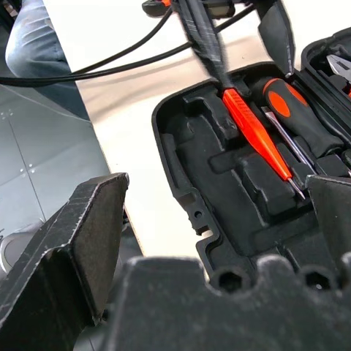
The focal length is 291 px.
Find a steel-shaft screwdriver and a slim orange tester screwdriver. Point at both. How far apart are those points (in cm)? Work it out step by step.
Steel-shaft screwdriver: pixel (296, 109), depth: about 23.7 cm
Slim orange tester screwdriver: pixel (253, 127), depth: about 23.0 cm
Difference in the image plane: about 4.1 cm
Depth difference = 23.7 - 23.0 = 0.7 cm
Distance = sqrt(difference in the image plane^2 + depth difference^2) = sqrt(4.1^2 + 0.7^2) = 4.2 cm
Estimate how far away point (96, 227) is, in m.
0.071
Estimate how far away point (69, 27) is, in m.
0.422
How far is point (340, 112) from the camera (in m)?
0.228
